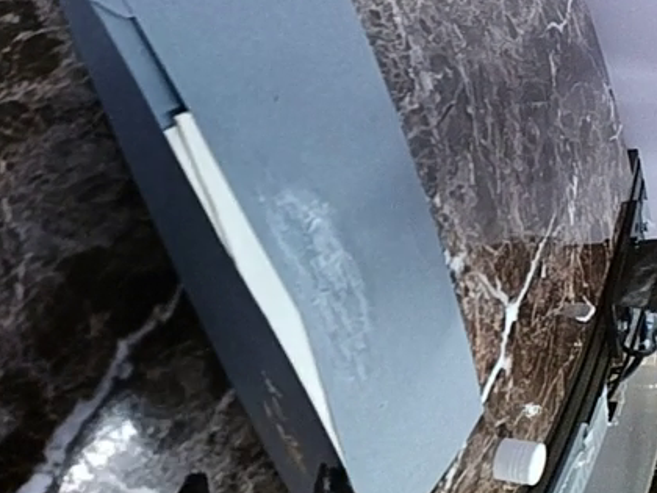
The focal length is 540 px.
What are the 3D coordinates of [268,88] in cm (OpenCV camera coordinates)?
(-1.7, -4.7, 15.4)

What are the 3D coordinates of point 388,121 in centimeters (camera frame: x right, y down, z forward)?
(2.3, -4.6, 19.5)

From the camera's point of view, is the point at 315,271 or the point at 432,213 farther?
the point at 432,213

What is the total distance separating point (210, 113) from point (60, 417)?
8.6cm

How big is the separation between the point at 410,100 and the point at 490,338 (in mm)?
123

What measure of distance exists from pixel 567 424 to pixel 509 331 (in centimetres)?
14.5

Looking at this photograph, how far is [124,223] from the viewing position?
0.397 feet

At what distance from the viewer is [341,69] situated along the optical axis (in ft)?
0.582

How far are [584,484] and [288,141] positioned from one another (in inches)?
16.24

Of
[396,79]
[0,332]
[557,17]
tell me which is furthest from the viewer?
[557,17]

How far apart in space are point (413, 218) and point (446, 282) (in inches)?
1.35

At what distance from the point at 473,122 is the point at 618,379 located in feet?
1.207

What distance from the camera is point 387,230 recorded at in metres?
0.190

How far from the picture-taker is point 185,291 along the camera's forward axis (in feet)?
0.437

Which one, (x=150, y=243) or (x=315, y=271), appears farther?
(x=315, y=271)

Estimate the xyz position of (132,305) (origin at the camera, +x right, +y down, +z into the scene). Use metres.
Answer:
(-0.046, 0.015, 0.122)

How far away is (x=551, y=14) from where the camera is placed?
392 millimetres

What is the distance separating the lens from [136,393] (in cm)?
12.1

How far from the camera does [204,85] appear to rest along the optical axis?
13.7 centimetres

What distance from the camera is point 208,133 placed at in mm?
138

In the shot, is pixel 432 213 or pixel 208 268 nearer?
pixel 208 268

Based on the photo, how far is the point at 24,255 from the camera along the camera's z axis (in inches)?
4.02

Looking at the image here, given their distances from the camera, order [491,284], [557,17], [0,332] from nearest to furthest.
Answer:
1. [0,332]
2. [491,284]
3. [557,17]
